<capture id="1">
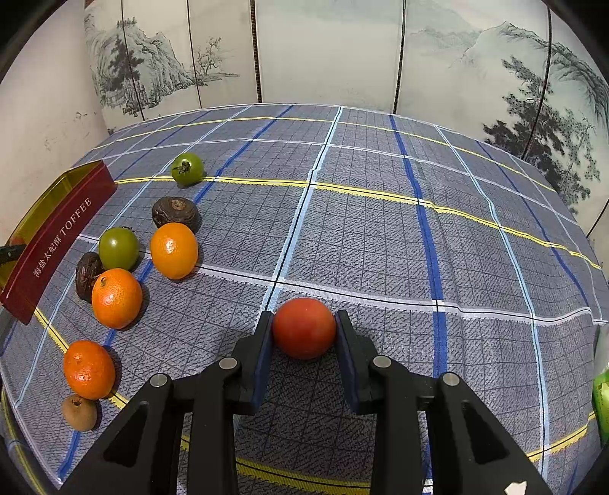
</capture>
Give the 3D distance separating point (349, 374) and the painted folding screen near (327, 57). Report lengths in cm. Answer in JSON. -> {"result_cm": 86.1}
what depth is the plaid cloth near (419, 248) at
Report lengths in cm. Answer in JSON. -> {"result_cm": 16.3}
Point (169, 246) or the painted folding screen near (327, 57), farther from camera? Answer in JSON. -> {"result": "painted folding screen near (327, 57)"}
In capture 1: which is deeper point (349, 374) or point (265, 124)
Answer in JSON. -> {"result": "point (265, 124)"}
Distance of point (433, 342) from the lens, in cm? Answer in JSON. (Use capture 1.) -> {"result_cm": 11.6}
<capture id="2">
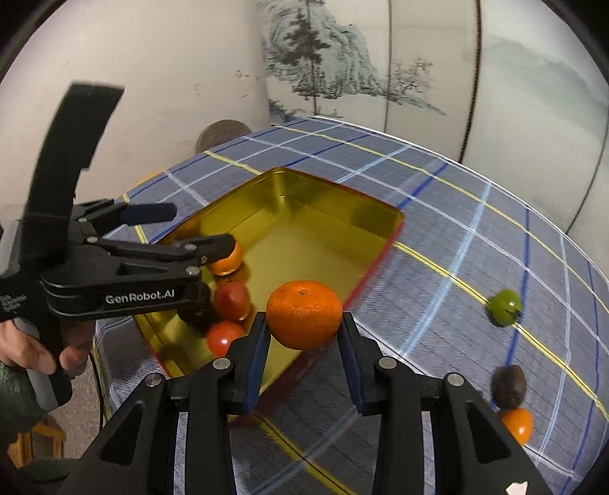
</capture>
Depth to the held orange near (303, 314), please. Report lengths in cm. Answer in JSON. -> {"result_cm": 10.2}
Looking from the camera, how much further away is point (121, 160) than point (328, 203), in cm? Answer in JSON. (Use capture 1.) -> {"result_cm": 12.4}
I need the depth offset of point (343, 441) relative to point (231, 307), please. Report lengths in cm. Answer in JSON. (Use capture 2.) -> {"result_cm": -5.4}
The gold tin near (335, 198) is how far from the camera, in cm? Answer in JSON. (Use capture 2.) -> {"result_cm": 26.2}
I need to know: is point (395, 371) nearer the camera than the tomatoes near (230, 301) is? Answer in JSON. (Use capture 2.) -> {"result": true}
